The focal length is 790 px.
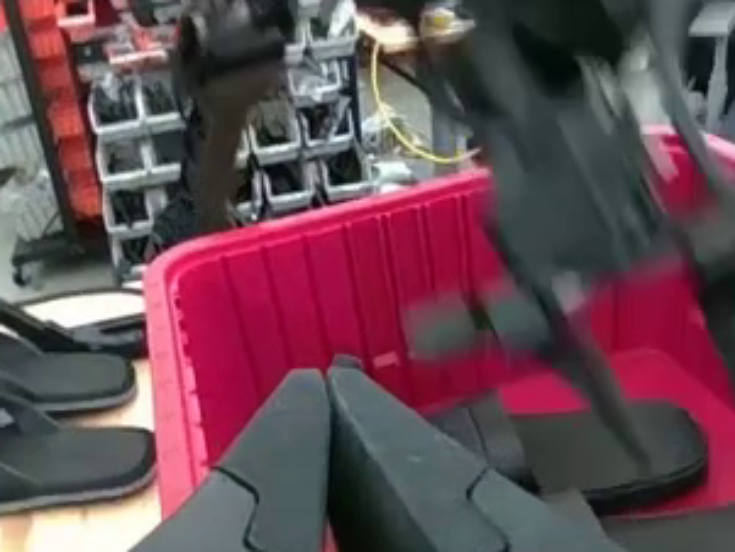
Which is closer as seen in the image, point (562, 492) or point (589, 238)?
point (589, 238)

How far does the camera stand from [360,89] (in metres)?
2.514

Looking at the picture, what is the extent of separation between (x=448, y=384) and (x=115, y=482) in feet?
0.969

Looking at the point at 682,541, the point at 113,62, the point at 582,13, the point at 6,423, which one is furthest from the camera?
the point at 113,62

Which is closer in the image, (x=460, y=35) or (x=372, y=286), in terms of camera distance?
(x=460, y=35)

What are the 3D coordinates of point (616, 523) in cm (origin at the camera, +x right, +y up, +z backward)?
(15.8, -16.1, -54.4)

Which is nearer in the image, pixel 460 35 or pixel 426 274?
pixel 460 35

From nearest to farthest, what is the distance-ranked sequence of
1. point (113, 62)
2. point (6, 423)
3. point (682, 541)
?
point (682, 541), point (6, 423), point (113, 62)

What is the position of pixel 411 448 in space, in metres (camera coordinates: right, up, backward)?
(0.004, -0.017, -0.080)

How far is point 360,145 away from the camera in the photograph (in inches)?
100.86

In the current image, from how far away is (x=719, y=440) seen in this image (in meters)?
0.610

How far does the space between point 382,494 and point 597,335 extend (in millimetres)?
676

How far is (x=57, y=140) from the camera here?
2.530 metres

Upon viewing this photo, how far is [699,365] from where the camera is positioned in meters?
0.665

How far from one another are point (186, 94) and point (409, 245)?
0.211 m

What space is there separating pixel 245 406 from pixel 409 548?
0.597 m

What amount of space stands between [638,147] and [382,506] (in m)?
0.295

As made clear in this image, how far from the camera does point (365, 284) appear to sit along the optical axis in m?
0.640

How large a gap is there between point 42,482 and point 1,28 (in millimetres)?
2211

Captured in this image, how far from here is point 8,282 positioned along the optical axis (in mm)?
2587

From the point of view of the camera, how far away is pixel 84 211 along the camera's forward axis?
105.05 inches

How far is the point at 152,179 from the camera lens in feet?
7.901

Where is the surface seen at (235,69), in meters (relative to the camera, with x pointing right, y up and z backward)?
(-0.097, 0.150, -0.562)
